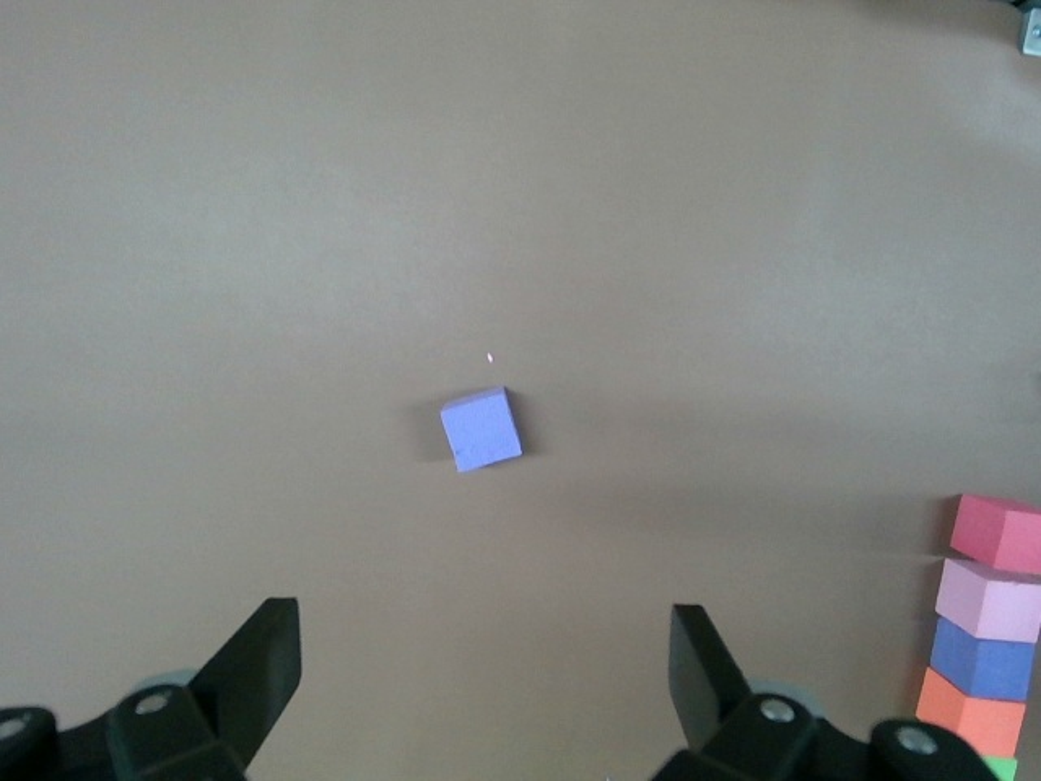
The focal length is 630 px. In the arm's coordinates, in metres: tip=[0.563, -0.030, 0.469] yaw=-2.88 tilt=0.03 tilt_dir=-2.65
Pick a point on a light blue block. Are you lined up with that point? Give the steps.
Light blue block: pixel (479, 422)
Going straight down, the gripper lands at: (501, 428)
Offset right in the image ≈ -0.021 m
Offset up in the image ≈ 0.007 m
Image right, in the arm's axes = (cos(yaw), sin(yaw)) = (cos(-2.88), sin(-2.88)) = (-0.966, -0.259)
Image up, in the arm's axes = (-sin(yaw), cos(yaw)) = (0.259, -0.966)
Move = offset right × image right + offset up × image up = -0.021 × (-0.966, -0.259) + 0.007 × (0.259, -0.966) = (0.022, -0.001) m
Target = tip + move = (0.563, -0.030) + (0.022, -0.001) = (0.585, -0.031) m
Distance to move = √(0.022² + (-0.001)²) = 0.022 m
Lined up (within 0.02 m)? 0.022 ≥ 0.02, so no
